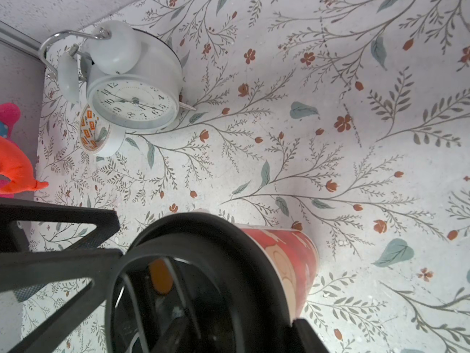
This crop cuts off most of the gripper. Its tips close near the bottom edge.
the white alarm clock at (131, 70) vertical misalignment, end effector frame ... 0.083 m up
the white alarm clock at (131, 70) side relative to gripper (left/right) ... left
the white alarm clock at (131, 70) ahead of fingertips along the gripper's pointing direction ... 0.211 m
